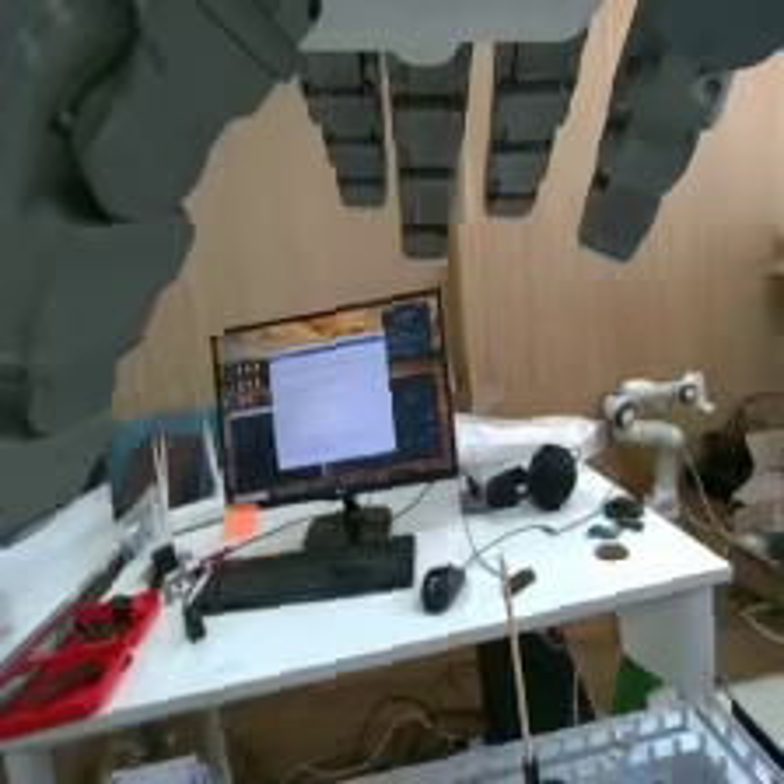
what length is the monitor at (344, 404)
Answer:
Around 50.8 cm
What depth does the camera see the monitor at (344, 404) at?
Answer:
Around 106.0 cm
